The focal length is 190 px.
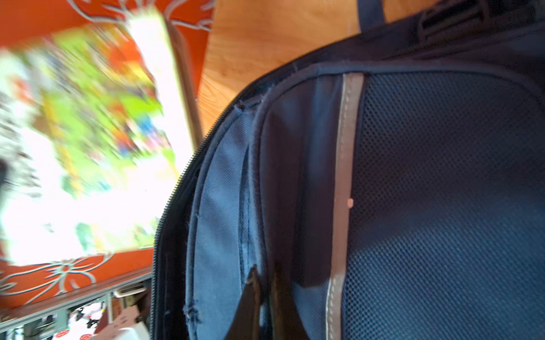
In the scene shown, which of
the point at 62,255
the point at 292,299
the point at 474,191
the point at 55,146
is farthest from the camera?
the point at 62,255

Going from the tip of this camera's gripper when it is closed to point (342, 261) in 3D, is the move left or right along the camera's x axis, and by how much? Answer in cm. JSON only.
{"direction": "right", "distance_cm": 4.0}

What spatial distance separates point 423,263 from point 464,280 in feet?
0.060

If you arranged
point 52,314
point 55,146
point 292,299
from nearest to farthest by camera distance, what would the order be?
point 292,299
point 55,146
point 52,314

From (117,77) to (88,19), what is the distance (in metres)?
0.376

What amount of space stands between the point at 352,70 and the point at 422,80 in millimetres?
32

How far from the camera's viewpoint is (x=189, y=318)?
4.74 inches

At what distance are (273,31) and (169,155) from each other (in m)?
0.266

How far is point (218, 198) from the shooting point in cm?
11.1

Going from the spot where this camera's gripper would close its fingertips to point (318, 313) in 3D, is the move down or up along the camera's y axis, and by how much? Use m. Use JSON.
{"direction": "down", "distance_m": 0.021}

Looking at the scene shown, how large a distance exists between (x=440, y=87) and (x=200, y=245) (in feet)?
0.478

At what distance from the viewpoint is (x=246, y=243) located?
0.332 ft

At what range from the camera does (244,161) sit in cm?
10.1

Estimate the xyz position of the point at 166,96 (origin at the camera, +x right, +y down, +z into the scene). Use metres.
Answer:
(-0.085, -0.055, 0.164)

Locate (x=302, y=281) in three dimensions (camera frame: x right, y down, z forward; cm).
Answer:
(1.8, 5.6, 9.8)

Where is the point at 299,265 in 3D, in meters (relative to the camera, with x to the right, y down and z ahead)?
(0.017, 0.049, 0.099)

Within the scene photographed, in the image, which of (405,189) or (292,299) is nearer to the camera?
(292,299)

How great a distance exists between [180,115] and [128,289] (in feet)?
2.655

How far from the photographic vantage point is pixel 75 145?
6.92 inches

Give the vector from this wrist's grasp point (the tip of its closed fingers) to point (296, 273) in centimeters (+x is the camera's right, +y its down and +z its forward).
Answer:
(1.6, 0.2, 0.4)

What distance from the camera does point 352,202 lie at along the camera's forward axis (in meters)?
0.096

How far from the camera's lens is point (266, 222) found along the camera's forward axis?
3.50 inches

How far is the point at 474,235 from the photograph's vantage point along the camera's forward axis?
89mm

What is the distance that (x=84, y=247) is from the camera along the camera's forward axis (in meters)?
0.199

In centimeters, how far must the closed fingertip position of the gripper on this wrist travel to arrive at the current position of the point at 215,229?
3.7

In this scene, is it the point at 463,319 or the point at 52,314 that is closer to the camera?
the point at 463,319

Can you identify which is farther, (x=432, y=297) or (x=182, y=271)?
(x=182, y=271)
